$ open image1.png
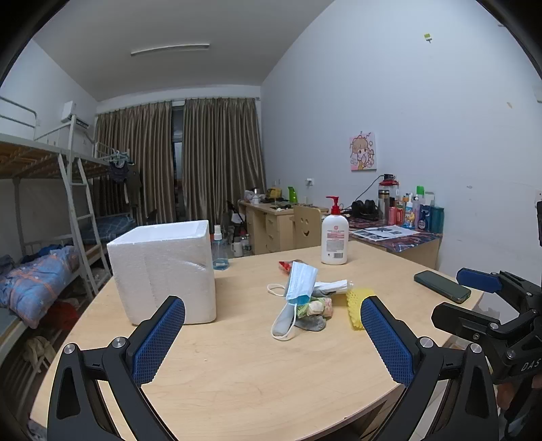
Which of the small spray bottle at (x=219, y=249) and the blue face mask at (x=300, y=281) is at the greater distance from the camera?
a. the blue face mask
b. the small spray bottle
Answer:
b
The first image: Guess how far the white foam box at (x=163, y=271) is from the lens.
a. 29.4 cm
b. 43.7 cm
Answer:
a
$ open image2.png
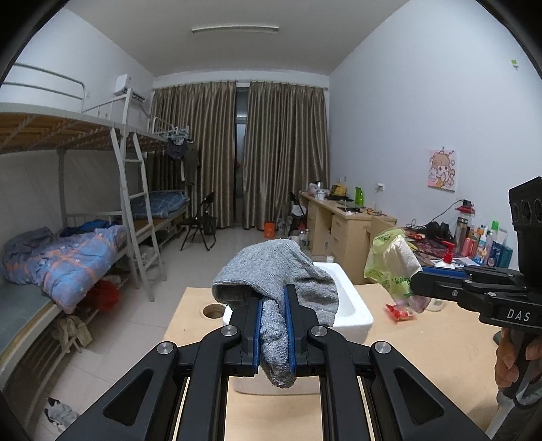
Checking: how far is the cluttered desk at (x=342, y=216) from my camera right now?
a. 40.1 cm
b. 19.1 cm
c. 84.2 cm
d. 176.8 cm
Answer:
d
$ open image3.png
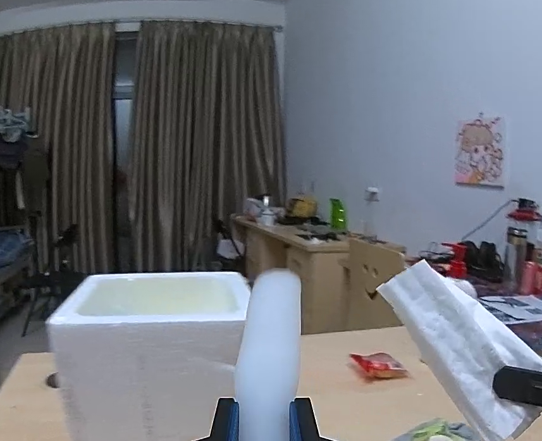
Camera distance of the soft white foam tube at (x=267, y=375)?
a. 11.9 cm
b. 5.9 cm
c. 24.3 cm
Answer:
a
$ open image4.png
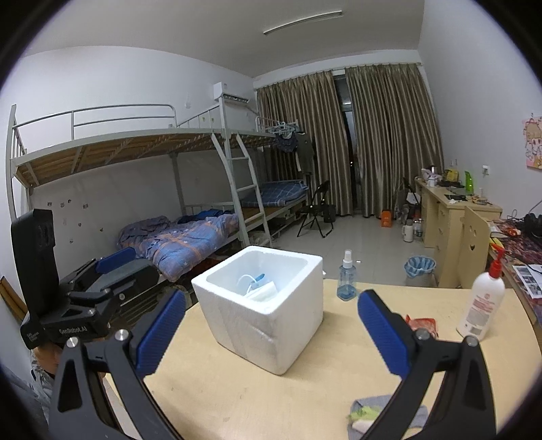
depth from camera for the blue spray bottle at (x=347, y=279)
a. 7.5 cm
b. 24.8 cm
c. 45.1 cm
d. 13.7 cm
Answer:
c
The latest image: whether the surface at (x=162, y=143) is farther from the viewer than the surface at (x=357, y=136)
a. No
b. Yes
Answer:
a
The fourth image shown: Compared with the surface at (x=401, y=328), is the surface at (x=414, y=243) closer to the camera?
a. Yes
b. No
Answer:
b
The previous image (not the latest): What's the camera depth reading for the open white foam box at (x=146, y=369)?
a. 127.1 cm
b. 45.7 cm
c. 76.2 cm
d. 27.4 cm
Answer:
d
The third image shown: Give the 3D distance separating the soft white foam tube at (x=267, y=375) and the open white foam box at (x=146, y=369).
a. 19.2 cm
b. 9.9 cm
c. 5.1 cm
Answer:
a
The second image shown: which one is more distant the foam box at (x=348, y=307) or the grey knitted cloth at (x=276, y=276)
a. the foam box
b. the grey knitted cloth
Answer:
a
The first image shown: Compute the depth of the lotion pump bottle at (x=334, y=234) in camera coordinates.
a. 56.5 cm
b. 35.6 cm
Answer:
a
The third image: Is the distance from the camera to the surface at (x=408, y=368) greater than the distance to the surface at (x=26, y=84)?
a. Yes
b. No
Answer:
b
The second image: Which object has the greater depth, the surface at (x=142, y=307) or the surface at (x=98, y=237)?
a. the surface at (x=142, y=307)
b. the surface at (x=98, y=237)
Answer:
a
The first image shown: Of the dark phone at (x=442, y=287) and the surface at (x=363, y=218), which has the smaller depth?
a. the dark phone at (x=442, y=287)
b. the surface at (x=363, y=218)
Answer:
a
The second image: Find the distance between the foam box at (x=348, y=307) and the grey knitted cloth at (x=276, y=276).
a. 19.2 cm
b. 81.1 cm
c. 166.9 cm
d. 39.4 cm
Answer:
a
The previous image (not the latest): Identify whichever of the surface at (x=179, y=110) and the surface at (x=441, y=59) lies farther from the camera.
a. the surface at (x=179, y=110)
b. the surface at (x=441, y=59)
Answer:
a
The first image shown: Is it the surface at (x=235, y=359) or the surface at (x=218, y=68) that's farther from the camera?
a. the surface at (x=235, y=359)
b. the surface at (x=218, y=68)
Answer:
b
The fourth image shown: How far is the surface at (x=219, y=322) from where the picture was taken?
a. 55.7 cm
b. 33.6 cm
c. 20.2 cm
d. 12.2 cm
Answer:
b
